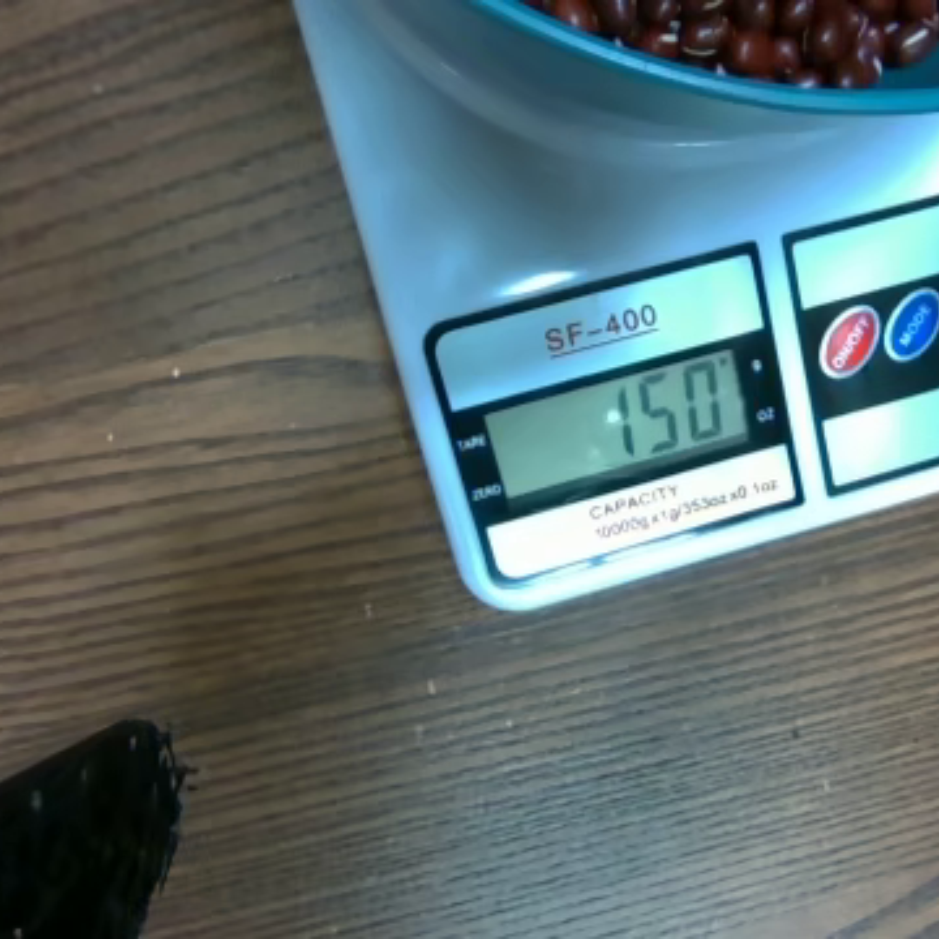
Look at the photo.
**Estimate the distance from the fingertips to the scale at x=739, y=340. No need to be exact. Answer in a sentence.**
The straight-line distance between the gripper tips and the scale is 104 millimetres.

